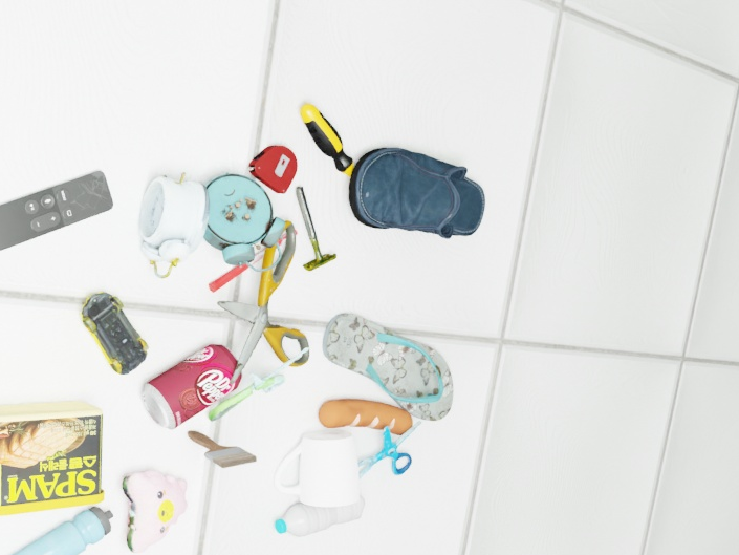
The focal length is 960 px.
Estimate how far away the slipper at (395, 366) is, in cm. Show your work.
Opposite edges: (329, 322), (451, 404)
Actual size parallel to the image plane ≈ 20.7 cm
Size in pixels = √((451 − 329)² + (404 − 322)²) = 147 px
Depth = focal length × actual size / size in pixels = 960 × 20.7 / 147 = 135.2 cm
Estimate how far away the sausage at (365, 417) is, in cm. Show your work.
Opposite edges: (318, 411), (413, 420)
Actual size parallel to the image plane ≈ 13.2 cm
Size in pixels = √((413 − 318)² + (420 − 411)²) = 95 px
Depth = focal length × actual size / size in pixels = 960 × 13.2 / 95 = 133.4 cm
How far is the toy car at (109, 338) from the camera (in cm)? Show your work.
Opposite edges: (90, 294), (137, 367)
Actual size parallel to the image plane ≈ 9.8 cm
Size in pixels = √((137 − 90)² + (367 − 294)²) = 87 px
Depth = focal length × actual size / size in pixels = 960 × 9.8 / 87 = 108.1 cm
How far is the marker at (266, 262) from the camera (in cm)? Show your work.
Opposite edges: (211, 292), (293, 227)
Actual size parallel to the image plane ≈ 13.0 cm
Size in pixels = √((293 − 211)² + (292 − 227)²) = 105 px
Depth = focal length × actual size / size in pixels = 960 × 13.0 / 105 = 118.9 cm
